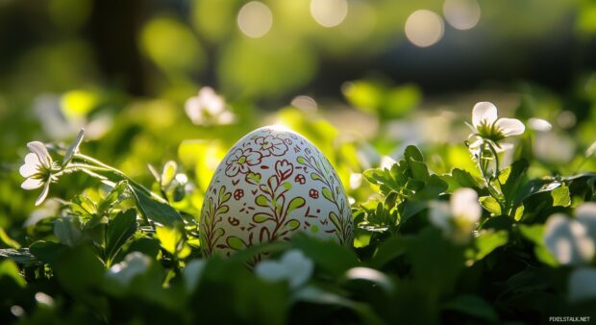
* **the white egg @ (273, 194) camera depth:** 33 centimeters
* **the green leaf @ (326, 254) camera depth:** 30 centimeters
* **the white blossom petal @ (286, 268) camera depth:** 29 centimeters
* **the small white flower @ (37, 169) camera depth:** 34 centimeters
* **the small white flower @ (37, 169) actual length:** 2 centimeters
